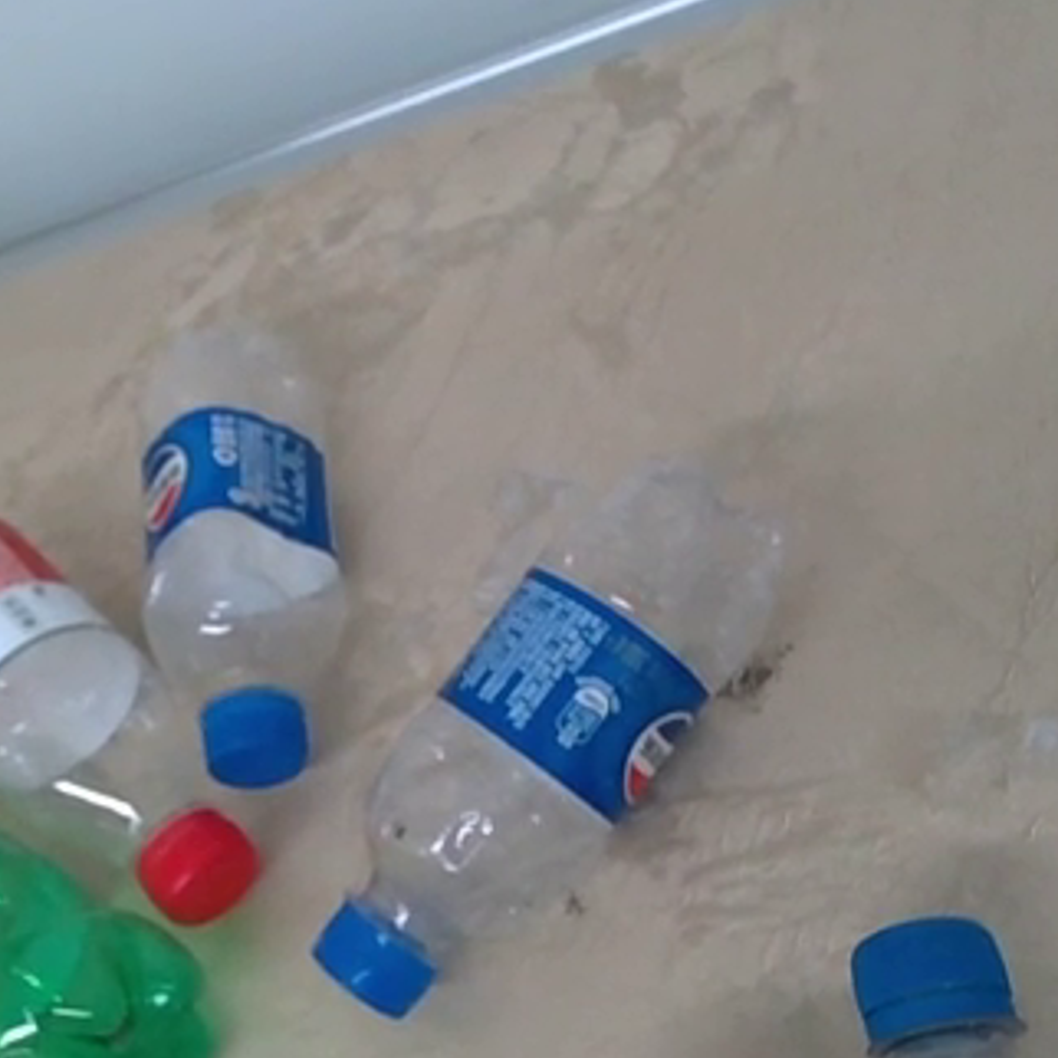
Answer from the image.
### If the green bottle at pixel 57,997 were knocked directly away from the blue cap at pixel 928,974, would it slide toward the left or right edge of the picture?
Left

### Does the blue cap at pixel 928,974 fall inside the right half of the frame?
Yes

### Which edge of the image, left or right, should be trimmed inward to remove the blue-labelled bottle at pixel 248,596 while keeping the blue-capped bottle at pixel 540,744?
Left

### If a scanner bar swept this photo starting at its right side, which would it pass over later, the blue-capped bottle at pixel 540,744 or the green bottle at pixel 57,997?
The green bottle

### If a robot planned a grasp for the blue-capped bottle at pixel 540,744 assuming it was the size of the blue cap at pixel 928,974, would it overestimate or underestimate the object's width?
Underestimate

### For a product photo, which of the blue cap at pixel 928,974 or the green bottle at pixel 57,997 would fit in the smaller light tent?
The blue cap

